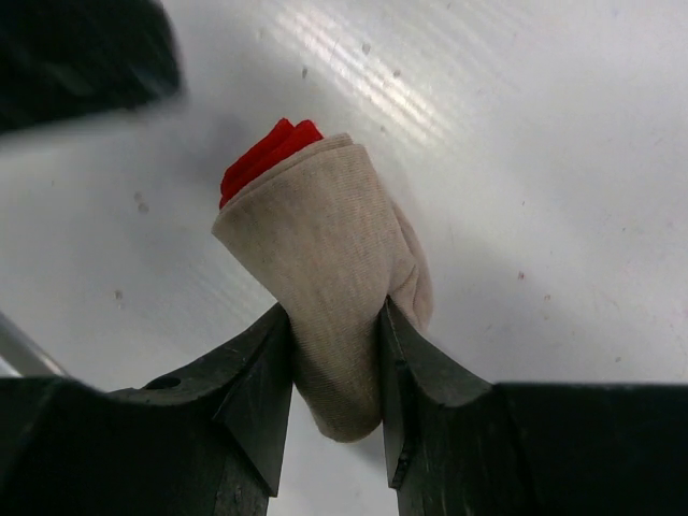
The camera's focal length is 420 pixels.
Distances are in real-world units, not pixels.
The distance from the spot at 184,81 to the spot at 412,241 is 107 mm.
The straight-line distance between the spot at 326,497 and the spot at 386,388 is 86 mm.
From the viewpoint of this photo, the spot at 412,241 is 153 mm away.
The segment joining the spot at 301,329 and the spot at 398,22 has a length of 111 mm.
